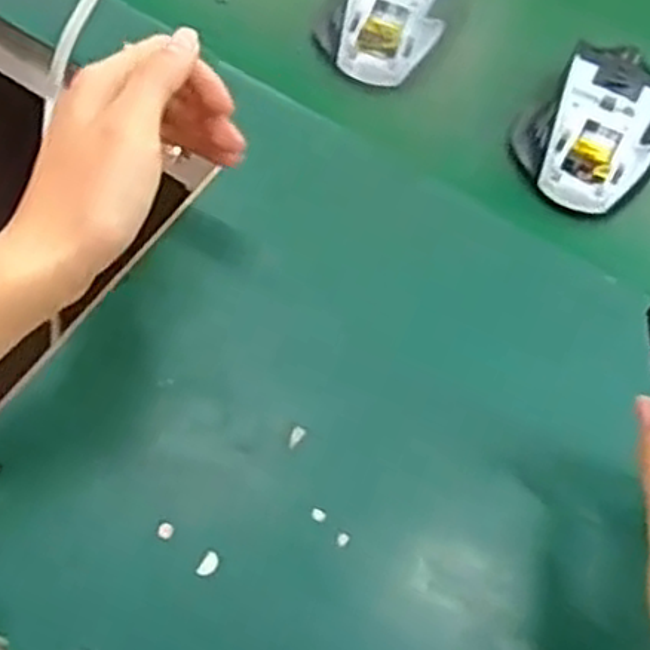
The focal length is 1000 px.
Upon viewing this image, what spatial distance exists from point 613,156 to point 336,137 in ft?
0.474

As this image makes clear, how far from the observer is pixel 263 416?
44.5 cm

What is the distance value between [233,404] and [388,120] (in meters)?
0.194

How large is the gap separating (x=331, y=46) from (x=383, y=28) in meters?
0.032

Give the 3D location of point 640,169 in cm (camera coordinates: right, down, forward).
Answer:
(16.3, -8.1, 52.1)

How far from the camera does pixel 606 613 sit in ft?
1.425

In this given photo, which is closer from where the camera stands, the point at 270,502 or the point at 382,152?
the point at 270,502

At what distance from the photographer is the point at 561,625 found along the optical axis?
0.429m

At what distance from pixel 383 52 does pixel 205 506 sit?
0.887 ft

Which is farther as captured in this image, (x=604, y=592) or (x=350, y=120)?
(x=350, y=120)

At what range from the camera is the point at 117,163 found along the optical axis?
36.5 centimetres

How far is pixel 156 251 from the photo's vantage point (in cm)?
47.8

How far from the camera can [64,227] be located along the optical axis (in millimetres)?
363

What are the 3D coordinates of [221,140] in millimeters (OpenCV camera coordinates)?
(-45, -82, 434)

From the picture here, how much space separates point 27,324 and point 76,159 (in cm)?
6.6

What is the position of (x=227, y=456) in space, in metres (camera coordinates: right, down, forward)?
(-0.042, 0.056, 0.439)

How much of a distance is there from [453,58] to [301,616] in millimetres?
338

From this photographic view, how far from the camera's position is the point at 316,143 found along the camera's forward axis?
0.529 m

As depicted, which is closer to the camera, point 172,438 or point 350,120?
point 172,438

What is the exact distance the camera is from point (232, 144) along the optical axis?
0.435 metres

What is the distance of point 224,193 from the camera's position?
19.68 inches
